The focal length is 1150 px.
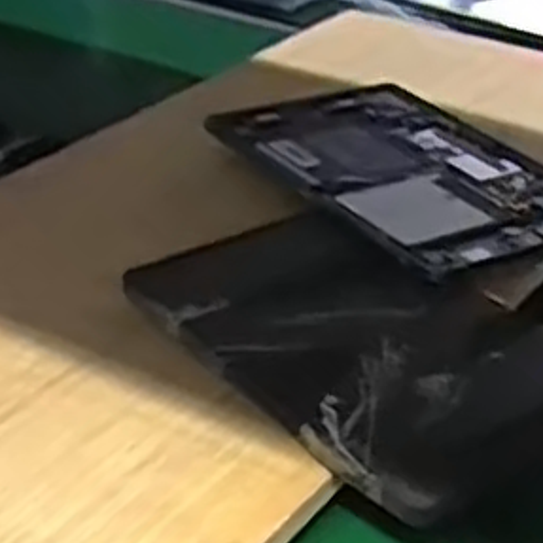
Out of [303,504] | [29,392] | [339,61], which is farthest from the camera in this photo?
[339,61]

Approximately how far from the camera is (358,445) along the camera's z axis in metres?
0.51

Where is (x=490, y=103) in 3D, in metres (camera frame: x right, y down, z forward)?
(0.167, -0.128, 0.877)

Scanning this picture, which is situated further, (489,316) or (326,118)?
(326,118)

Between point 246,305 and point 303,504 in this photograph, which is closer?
point 303,504

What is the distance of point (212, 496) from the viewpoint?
0.50 metres

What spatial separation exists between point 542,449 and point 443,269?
15.4 cm

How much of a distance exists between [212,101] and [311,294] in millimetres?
264

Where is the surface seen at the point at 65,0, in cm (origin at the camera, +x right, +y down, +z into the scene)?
(-22.4, -29.5, 132.7)

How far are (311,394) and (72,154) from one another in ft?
1.04

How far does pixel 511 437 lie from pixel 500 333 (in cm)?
9.5

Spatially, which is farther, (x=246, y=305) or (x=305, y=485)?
(x=246, y=305)

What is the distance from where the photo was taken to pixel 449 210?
705 mm

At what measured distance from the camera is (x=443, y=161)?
2.542ft

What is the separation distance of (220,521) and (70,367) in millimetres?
147

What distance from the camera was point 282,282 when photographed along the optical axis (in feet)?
2.07

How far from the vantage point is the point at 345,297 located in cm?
61.3

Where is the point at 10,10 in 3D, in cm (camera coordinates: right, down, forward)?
(-29.2, -29.2, 136.6)

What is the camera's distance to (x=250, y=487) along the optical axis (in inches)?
19.99

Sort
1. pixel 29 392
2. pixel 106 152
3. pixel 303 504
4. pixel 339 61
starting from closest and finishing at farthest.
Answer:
pixel 303 504 < pixel 29 392 < pixel 106 152 < pixel 339 61

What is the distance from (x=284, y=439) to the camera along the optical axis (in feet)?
1.76

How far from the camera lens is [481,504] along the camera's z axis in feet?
1.68
